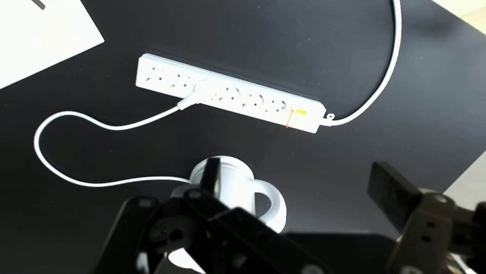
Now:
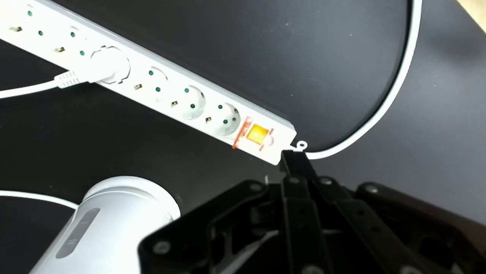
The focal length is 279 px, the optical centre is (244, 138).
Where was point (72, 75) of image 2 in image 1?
[187, 101]
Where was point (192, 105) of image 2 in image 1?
[255, 104]
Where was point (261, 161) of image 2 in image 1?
[304, 132]
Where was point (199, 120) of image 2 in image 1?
[260, 112]
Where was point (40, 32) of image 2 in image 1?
[160, 78]
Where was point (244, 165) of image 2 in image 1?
[292, 136]
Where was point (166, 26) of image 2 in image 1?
[230, 56]
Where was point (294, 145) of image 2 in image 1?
[325, 117]
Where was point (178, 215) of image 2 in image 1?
[252, 177]
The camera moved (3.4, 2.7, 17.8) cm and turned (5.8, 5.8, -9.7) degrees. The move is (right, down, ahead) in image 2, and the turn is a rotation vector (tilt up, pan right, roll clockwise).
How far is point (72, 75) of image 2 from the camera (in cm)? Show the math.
In image 1: (187, 101)
Lens distortion: small
Corrected for the turn = (187, 101) rotated by (-5.8, -5.8, 9.7) degrees = (163, 117)
Disparity in x = 163 - 72 = 91 px
Pixels from centre = 163 - 244 = -81 px
Depth = (focal length * move right - pixels from centre * move ahead) / disparity = (279 * 3.4 - (-81) * 17.8) / 91 = (948.6 - (-1441.8)) / 91 = 2390.4 / 91 = 26.3 cm
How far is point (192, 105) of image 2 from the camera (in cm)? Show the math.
In image 1: (255, 104)
Lens distortion: small
Corrected for the turn = (255, 104) rotated by (-5.8, -5.8, 9.7) degrees = (230, 132)
Disparity in x = 230 - 192 = 38 px
Pixels from centre = 230 - 244 = -14 px
Depth = (focal length * move right - pixels from centre * move ahead) / disparity = (279 * 3.4 - (-14) * 17.8) / 38 = (948.6 - (-249.2)) / 38 = 1197.8 / 38 = 31.5 cm
